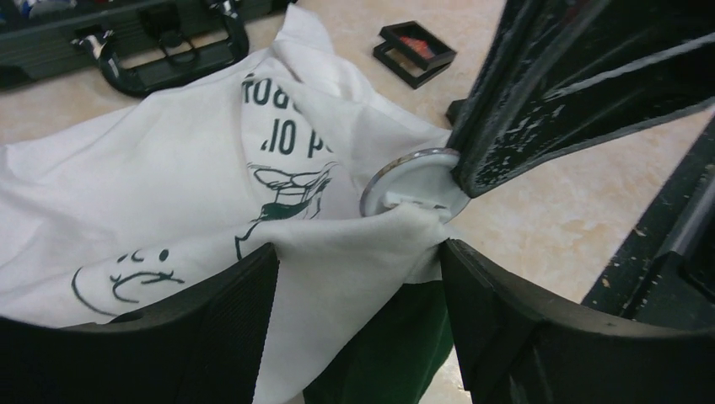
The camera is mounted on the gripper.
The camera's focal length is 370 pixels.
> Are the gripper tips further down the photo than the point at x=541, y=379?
No.
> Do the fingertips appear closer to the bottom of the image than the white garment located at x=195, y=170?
Yes.
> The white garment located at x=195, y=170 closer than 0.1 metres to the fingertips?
No.
